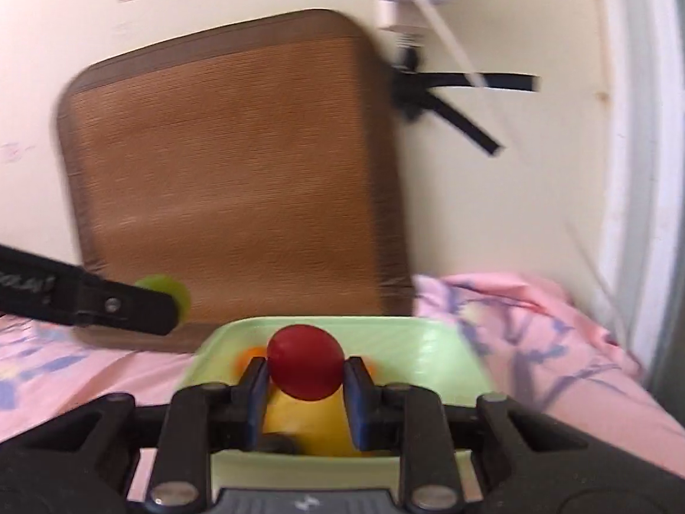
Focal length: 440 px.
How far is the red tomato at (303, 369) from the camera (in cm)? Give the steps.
Actual span ≈ 2.6 cm
Endpoints: (301, 400), (307, 324)
Apparent span = √((307 - 301)² + (400 - 324)²) = 76 px
Distance from the camera = focal length · actual span / apparent span = 440 · 2.6 / 76 = 15.1 cm
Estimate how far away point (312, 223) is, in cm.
44.6
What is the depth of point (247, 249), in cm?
46.1
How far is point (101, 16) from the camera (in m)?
0.43
